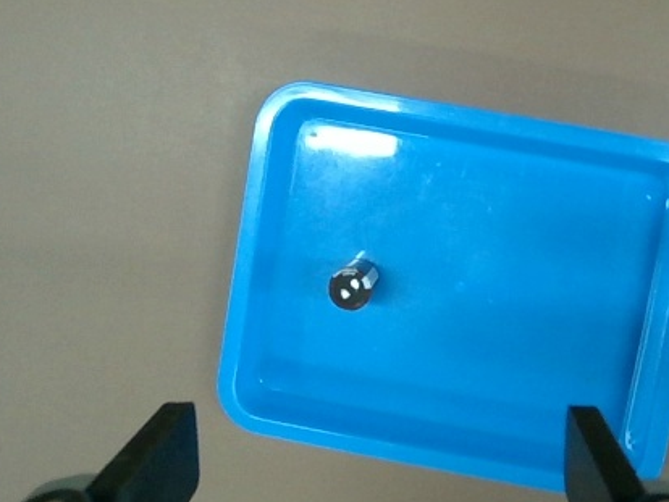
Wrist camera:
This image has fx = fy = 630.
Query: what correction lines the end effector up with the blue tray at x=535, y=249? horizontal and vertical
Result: Right by 9.7 cm, then up by 0.0 cm.
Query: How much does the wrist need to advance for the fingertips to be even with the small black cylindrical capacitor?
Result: Approx. 27.0 cm.
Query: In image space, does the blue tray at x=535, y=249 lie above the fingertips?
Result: Yes.
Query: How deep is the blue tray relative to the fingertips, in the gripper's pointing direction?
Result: Approx. 31.3 cm.
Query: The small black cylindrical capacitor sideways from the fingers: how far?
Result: Left by 3.7 cm.
